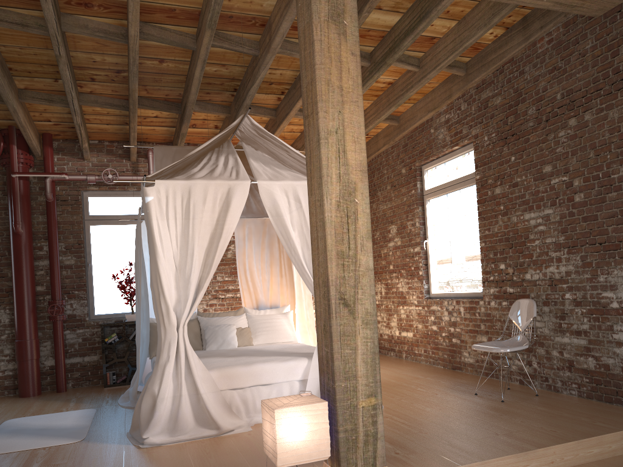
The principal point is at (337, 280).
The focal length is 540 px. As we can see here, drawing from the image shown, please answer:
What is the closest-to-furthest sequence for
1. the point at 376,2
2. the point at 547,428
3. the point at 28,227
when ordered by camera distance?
the point at 547,428 → the point at 376,2 → the point at 28,227

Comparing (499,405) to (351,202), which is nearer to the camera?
(351,202)

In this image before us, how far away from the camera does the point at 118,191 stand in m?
7.57

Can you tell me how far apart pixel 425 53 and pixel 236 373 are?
12.5ft

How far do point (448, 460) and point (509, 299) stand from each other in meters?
2.66

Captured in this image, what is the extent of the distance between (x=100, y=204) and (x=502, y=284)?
5.50 m

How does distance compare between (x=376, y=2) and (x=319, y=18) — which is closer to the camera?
(x=319, y=18)

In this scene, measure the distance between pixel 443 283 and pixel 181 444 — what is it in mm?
3990

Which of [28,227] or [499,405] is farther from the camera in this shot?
[28,227]

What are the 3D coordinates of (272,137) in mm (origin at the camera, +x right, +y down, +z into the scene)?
(-587, -1266, 4777)

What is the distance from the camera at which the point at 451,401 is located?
5.00 m

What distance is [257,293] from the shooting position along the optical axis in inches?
269

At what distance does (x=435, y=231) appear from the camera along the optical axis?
7037mm

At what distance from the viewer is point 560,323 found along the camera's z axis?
4.95m

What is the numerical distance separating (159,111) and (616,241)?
17.4ft

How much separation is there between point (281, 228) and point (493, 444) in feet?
8.07

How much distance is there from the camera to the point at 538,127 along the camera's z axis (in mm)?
5074

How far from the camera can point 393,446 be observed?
12.3ft

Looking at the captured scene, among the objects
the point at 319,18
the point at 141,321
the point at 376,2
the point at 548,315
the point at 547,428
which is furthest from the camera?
the point at 141,321

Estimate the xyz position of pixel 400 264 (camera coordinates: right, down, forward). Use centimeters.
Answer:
(91, -23, 780)

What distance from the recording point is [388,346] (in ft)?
27.3

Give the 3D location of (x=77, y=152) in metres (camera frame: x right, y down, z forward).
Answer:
(-3.57, -1.75, 7.34)

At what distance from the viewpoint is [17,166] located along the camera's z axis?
6.80m
